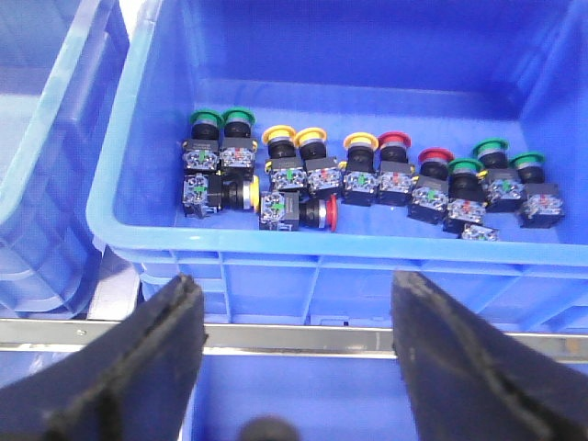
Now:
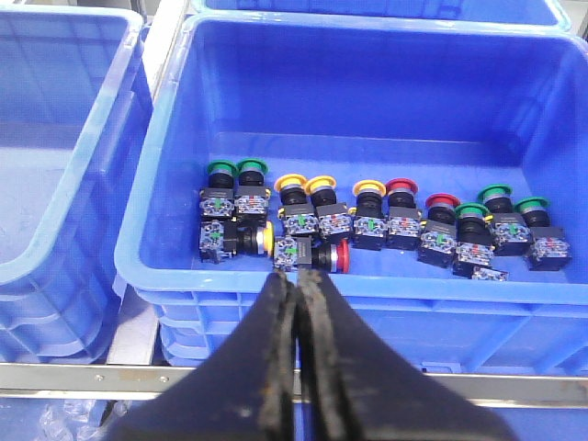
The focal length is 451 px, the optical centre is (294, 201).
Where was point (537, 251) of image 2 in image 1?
[529, 208]
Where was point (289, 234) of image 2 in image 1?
[277, 189]
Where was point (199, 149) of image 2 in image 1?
[182, 97]
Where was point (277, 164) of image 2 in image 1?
[265, 115]
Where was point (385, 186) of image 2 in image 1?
[377, 140]
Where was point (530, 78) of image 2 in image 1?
[535, 25]
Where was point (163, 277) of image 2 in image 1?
[138, 234]
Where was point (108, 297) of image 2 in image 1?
[88, 252]
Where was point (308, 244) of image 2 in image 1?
[295, 200]
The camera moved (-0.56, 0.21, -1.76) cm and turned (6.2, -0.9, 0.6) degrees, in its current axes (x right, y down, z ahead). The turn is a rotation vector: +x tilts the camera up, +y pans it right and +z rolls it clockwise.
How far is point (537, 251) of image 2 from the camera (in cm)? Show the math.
Same point in image 1: (529, 208)
Lens distortion: small
With the camera's turn undone = (529, 208) rotated by (-6.2, 0.9, -0.6) degrees = (540, 255)
Shift in y = 255 − 251 = 4 px, too small to triangulate
Depth ≈ 47.1 cm
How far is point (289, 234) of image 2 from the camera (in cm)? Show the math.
Same point in image 1: (277, 189)
Lens distortion: small
With the camera's turn undone = (277, 189) rotated by (-6.2, 0.9, -0.6) degrees = (284, 238)
Shift in x = 284 − 289 = -5 px, too small to triangulate
Depth ≈ 46.7 cm
